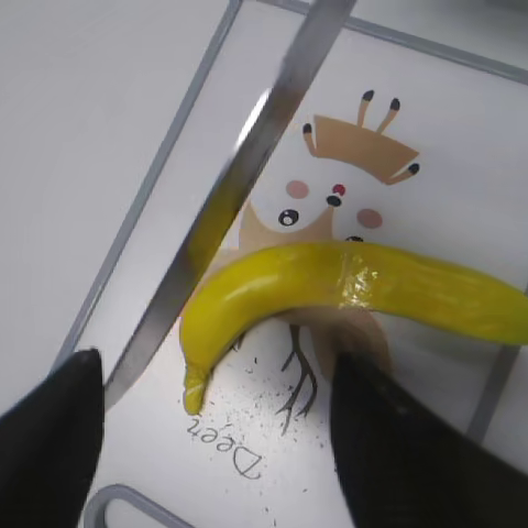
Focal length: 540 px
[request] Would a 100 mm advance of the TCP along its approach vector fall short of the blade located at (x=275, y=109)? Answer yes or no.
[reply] yes
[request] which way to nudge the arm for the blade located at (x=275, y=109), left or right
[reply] Pretty sure it's right.
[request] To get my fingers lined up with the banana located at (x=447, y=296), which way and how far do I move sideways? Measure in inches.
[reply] Best guess: 4.4 in right.
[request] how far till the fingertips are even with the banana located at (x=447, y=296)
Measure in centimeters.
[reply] Close to 13.2 cm.
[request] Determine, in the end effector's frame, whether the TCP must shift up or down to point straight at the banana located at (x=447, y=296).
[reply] Go down.
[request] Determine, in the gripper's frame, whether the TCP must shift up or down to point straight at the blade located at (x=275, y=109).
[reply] Move the gripper up.
